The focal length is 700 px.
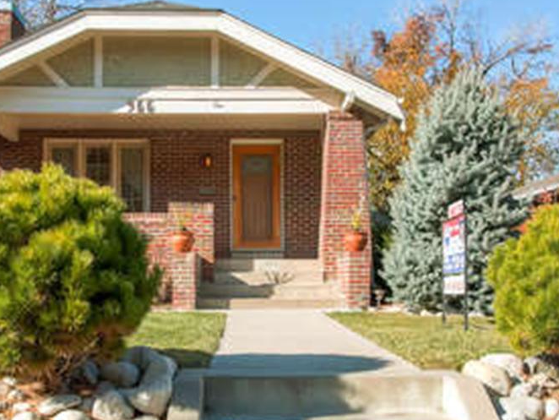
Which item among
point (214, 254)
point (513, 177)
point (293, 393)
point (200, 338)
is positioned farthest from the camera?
point (214, 254)

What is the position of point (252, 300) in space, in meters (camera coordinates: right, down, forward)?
(-0.42, 1.38, 10.53)

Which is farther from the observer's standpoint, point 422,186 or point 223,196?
point 223,196

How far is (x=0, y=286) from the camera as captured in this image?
11.2ft

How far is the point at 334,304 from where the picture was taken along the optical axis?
1027 cm

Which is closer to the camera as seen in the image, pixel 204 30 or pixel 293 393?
pixel 293 393

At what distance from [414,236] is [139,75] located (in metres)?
5.10

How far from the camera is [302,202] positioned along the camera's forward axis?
42.2ft

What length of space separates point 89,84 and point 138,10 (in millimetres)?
1437

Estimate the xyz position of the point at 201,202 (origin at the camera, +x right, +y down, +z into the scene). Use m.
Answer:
(-1.38, -0.13, 12.09)

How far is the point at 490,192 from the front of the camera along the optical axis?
31.5ft

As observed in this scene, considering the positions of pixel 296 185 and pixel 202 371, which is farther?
pixel 296 185

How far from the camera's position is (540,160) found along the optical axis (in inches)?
929

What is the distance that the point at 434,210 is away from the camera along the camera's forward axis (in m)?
9.70

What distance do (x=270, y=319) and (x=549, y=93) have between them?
18634mm

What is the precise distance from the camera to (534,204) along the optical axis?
1692 cm

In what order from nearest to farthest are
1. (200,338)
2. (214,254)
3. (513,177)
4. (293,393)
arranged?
(293,393) < (200,338) < (513,177) < (214,254)

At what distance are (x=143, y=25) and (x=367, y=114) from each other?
3834 millimetres

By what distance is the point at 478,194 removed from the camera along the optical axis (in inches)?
376

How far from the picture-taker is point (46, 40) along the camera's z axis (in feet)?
34.6

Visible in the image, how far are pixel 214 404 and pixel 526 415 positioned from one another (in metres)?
1.78

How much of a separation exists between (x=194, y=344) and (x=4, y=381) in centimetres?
190

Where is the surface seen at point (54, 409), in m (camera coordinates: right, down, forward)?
(-1.21, 1.07, 3.62)
